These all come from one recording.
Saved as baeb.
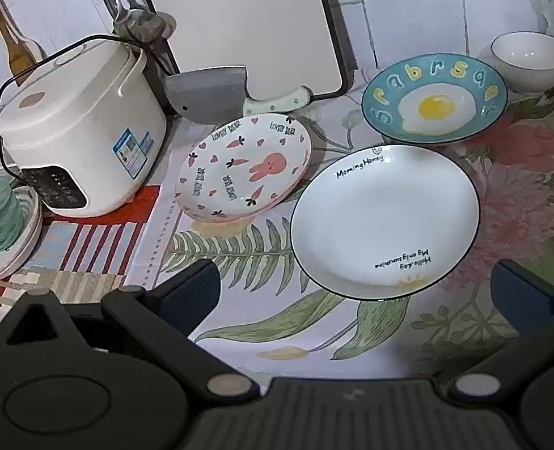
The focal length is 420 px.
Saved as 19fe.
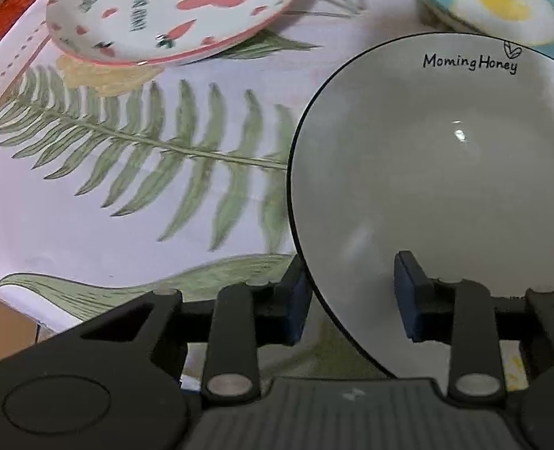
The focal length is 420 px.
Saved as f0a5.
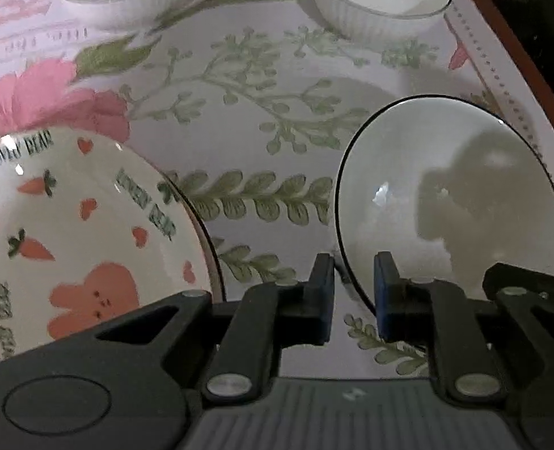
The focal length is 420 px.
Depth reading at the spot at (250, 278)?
25.1 centimeters
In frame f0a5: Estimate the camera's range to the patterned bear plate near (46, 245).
22.6 centimeters
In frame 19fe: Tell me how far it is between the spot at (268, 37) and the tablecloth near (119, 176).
14.3 centimeters
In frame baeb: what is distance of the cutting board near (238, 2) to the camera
56.8 centimeters
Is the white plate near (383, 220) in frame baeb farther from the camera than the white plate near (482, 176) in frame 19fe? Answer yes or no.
Yes
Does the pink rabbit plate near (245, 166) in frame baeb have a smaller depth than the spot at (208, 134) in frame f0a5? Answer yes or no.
No
